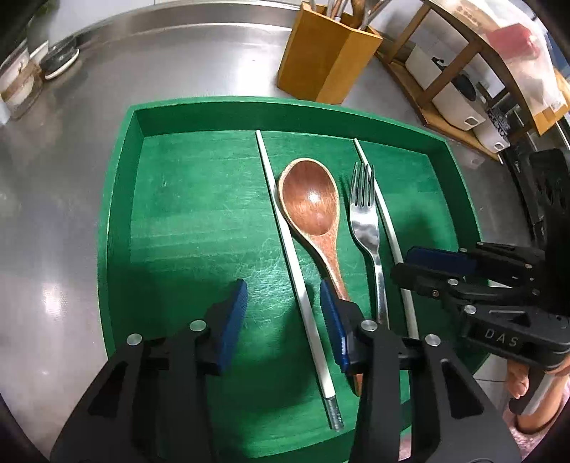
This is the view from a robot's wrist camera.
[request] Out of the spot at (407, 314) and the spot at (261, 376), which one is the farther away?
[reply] Checking the spot at (407, 314) against the spot at (261, 376), the farther from the camera turns out to be the spot at (407, 314).
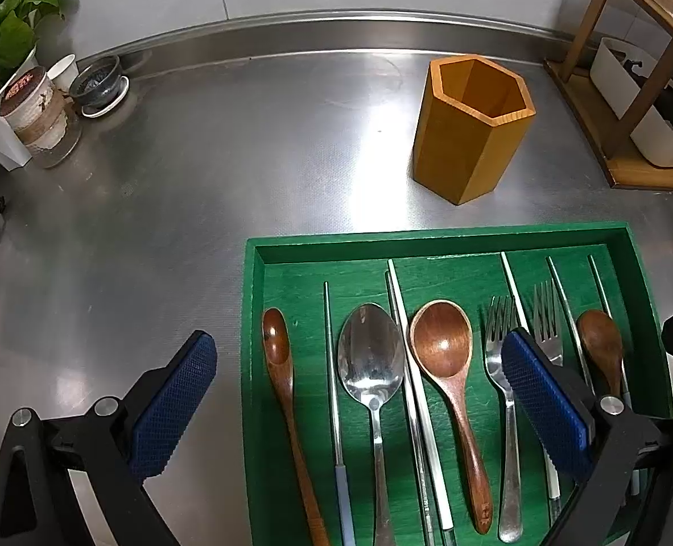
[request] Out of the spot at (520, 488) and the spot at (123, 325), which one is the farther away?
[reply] Checking the spot at (520, 488) against the spot at (123, 325), the farther from the camera turns out to be the spot at (123, 325).
